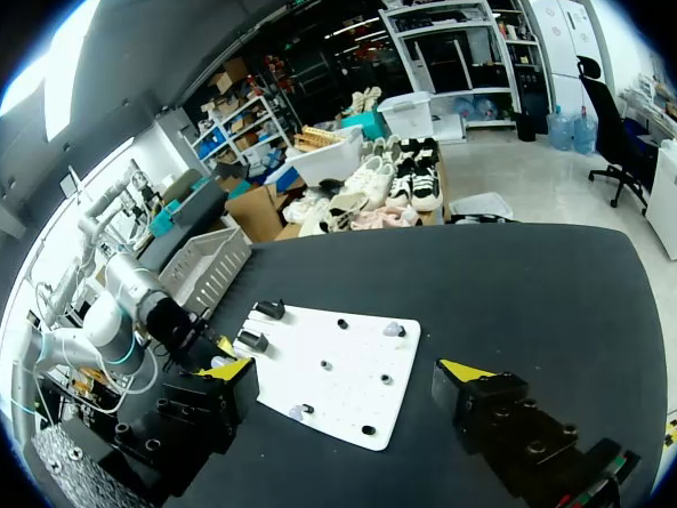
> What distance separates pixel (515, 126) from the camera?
206.2 cm.
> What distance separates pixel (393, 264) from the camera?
36.6 cm.
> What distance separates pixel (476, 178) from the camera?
171.0 cm.
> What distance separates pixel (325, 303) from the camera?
36.8 cm.
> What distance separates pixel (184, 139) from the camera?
390.4 cm.
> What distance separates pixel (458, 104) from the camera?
224.1 cm.
